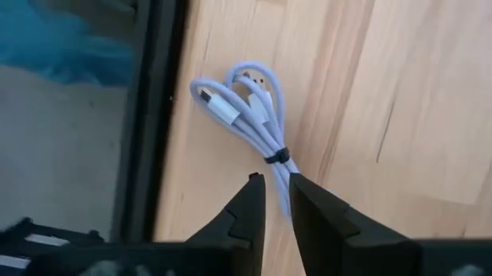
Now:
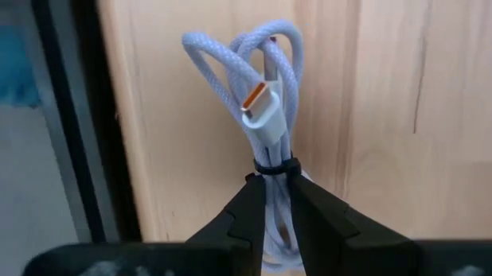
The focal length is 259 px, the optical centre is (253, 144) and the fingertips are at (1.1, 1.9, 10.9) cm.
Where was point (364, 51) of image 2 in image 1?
[353, 100]
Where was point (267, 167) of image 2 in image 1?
[267, 157]
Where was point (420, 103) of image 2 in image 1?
[384, 144]
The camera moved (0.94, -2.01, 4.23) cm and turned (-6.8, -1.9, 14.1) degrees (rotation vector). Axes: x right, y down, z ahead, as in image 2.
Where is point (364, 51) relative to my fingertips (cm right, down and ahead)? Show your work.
Match in image 1: (353, 100)
Lens distortion: small
Without the rotation = (353, 100) rotated by (6.8, 1.9, -14.1) degrees = (348, 42)
Shift in x = 348 − 364 = -16 px
Pixels from centre = 348 − 253 = 95 px
Depth = (focal length × move right − pixels from centre × move ahead) ÷ shift = (259 × 0.94 − 95 × 4.23) ÷ (-16) = (243.46 − 401.85) ÷ (-16) = -158.39 ÷ (-16) = 9.9 cm
Right of the camera = (x − centre x) × depth ÷ focal length = (364 − 253) × 9.9 ÷ 259 = 4.2 cm
Down from the camera = (y − centre y) × depth ÷ focal length = (51 − 144) × 9.9 ÷ 259 = -3.6 cm
Offset = (right, down, depth) − fingertips = (4.2, -3.6, 9.9) − (1.1, 1.9, 10.9) = (3.1, -5.5, -1.0) cm
Is that point where the fingertips would close? no
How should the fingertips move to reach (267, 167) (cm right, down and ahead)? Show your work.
Match in image 1: (267, 157)
Lens distortion: small
Without the rotation = (267, 157) rotated by (6.8, 1.9, -14.1) degrees = (275, 122)
Shift in y = 122 − 167 = -45 px
Pixels from centre = 122 − 144 = -22 px
Depth = (focal length × move down − pixels from centre × move ahead) ÷ shift = (259 × (-2.01) − (-22) × 4.23) ÷ (-45) = (-520.59 − (-93.06)) ÷ (-45) = -427.53 ÷ (-45) = 9.5 cm
Right of the camera = (x − centre x) × depth ÷ focal length = (267 − 253) × 9.5 ÷ 259 = 0.5 cm
Down from the camera = (y − centre y) × depth ÷ focal length = (167 − 144) × 9.5 ÷ 259 = 0.8 cm
Offset = (right, down, depth) − fingertips = (0.5, 0.8, 9.5) − (1.1, 1.9, 10.9) = (-0.6, -1.1, -1.4) cm
Is that point where the fingertips would close? maybe
